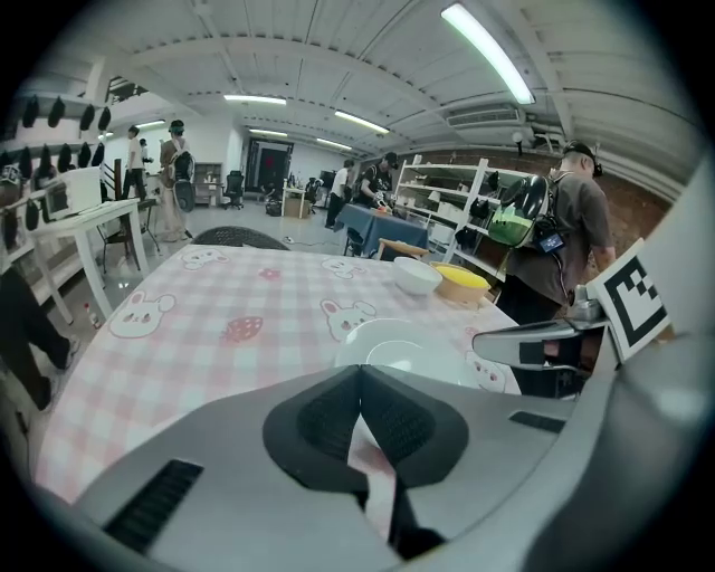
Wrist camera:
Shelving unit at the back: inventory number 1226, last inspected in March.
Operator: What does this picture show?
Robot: A gripper is held over a table with a pink checked cloth and some dishes, in a large workshop-like room where several people are standing.
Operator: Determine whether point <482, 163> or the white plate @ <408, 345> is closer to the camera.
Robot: It's the white plate @ <408, 345>.
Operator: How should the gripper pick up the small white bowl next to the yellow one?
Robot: Gently pinch its rim and keep it level.
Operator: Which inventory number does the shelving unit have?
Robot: The shelving unit's inventory number is 1226.
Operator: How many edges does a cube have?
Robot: Twelve edges
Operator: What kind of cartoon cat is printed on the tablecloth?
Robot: The cartoon animals on the tablecloth are rabbits, not cats.
